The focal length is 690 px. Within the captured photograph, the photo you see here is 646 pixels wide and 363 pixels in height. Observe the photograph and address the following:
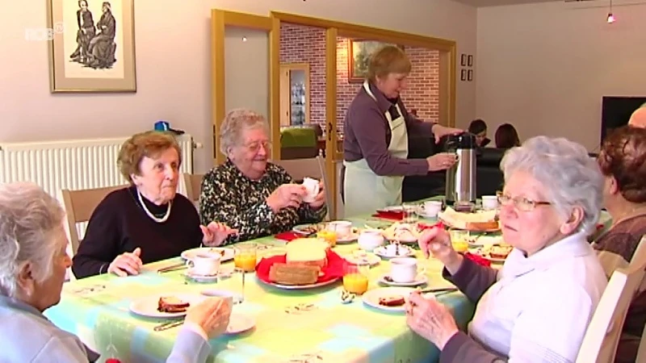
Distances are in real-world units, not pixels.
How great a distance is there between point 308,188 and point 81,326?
1114 mm

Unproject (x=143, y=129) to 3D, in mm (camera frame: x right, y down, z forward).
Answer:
(-1177, -341, 4535)

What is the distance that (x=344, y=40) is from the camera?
1028 centimetres

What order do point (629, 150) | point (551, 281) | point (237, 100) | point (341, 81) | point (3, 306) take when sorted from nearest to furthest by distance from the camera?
1. point (3, 306)
2. point (551, 281)
3. point (629, 150)
4. point (237, 100)
5. point (341, 81)

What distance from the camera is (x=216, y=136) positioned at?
4.95 metres

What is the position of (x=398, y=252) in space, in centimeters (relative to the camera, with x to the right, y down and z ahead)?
(26, 24, 234)

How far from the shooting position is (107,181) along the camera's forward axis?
4.24 meters

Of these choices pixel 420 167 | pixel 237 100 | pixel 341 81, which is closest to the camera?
pixel 420 167

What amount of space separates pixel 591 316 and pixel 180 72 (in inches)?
148

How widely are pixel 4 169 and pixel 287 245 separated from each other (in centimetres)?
219

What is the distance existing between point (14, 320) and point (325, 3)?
5.17 m

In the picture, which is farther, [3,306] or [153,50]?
[153,50]

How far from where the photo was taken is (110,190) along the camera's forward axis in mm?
2717

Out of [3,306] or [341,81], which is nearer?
[3,306]

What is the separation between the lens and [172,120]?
4.69m

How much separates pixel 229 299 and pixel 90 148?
2829mm

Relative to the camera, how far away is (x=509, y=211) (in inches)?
65.6

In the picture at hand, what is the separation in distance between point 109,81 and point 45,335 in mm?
3270

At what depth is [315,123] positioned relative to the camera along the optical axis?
10914 millimetres

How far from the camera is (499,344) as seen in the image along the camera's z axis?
1.63m

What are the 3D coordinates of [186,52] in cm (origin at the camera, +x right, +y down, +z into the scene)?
(-93, -88, 473)

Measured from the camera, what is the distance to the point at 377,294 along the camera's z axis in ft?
6.13
